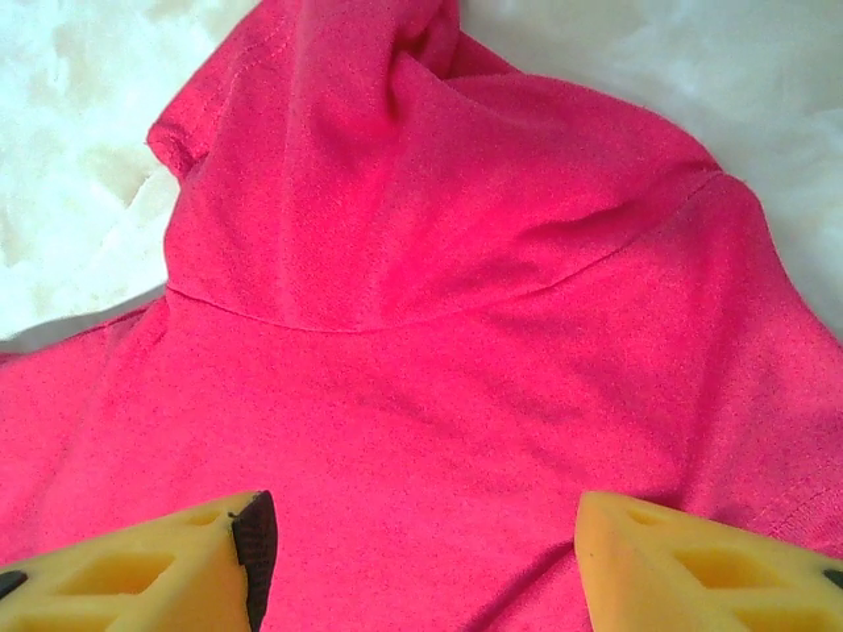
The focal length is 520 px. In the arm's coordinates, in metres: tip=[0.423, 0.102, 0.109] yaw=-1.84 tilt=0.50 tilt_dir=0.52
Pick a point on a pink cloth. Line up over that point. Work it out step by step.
Pink cloth: at (472, 295)
Spot straight below the gripper: (519, 398)
Offset right in the picture ≈ -0.017 m
Offset up in the picture ≈ 0.035 m
Picture right, in the arm's axes = (cos(yaw), sin(yaw)) = (cos(-1.84), sin(-1.84)) = (-0.266, -0.964)
Picture up, in the arm's axes = (-sin(yaw), cos(yaw)) = (0.964, -0.266)
Move = offset right · picture right + offset up · picture up = -0.017 · (-0.266, -0.964) + 0.035 · (0.964, -0.266) = (0.038, 0.007) m
Target = tip + move = (0.423, 0.102) + (0.038, 0.007) = (0.461, 0.109) m
Length of the move = √(0.038² + 0.007²) = 0.039 m
Lined up before moving (within 0.02 m)? 0.039 ≥ 0.02, so no
